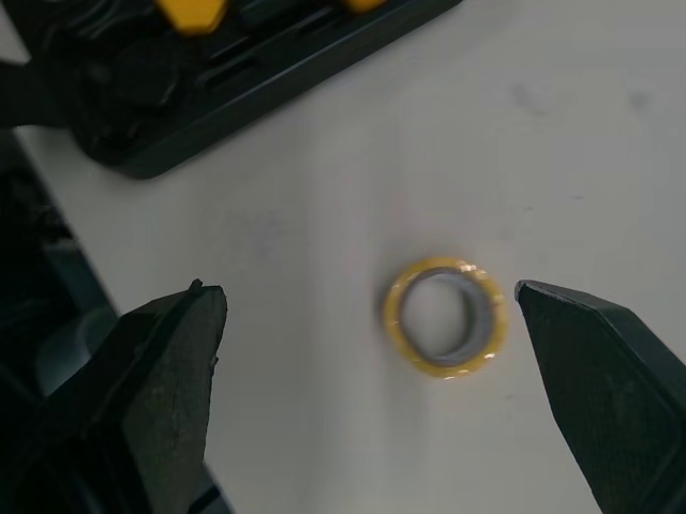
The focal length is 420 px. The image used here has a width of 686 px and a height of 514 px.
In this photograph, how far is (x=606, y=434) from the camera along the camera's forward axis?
0.068 meters

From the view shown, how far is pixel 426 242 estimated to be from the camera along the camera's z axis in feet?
0.567

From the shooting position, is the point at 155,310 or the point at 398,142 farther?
the point at 398,142

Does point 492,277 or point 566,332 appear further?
point 492,277

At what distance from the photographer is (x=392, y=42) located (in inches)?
7.28

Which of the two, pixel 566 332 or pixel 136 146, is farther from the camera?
pixel 136 146

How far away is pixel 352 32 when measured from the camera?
0.165m

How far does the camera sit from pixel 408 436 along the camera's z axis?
0.526 feet

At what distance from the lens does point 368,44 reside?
17.5 centimetres

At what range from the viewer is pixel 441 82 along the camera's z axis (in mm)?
181

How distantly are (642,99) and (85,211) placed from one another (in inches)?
9.56

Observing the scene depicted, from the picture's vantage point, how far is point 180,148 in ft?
0.542

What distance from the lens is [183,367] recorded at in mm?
72

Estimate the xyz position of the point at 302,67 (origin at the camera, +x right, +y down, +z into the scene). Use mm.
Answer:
(-15, -75, 166)

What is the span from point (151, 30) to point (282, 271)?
0.112 meters

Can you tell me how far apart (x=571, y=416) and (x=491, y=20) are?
0.174 meters

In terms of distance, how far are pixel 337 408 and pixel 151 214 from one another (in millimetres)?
111

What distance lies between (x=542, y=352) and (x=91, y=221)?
7.04 inches

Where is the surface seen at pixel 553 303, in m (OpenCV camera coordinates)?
(0.043, 0.009, 0.085)

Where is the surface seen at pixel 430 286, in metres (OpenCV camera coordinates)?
(0.036, 0.011, 0.170)

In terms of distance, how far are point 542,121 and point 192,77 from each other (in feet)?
0.484
